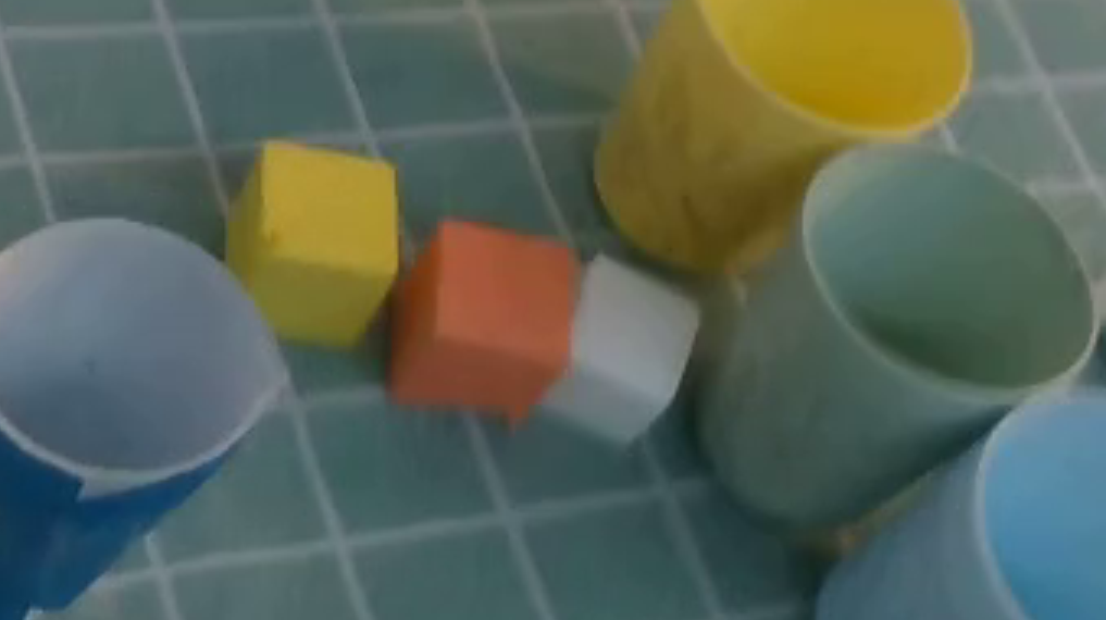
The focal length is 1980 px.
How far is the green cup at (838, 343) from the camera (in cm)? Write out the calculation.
True span ≈ 9.9 cm
Opposite edges: (702, 434), (1042, 209)
Apparent span = sqrt((1042 - 702)^2 + (434 - 209)^2) = 408 px
Depth = focal length * true span / apparent span = 1980 * 9.9 / 408 = 48.0 cm
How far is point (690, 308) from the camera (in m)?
0.52
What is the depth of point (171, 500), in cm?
36.7
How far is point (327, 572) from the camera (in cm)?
49.2
